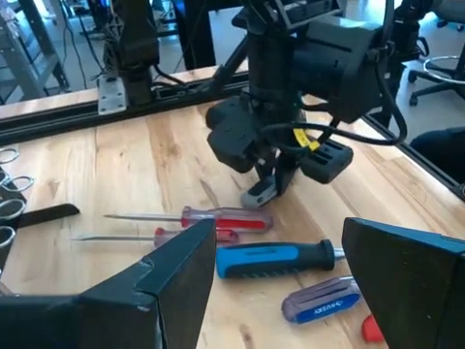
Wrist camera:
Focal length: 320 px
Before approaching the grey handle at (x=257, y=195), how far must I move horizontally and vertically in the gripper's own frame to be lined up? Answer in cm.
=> 1.1cm to the left, 10.0cm down
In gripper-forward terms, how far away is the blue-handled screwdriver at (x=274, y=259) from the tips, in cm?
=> approx. 16.9cm
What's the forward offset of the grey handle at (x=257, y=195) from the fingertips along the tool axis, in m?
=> approx. 0.266m
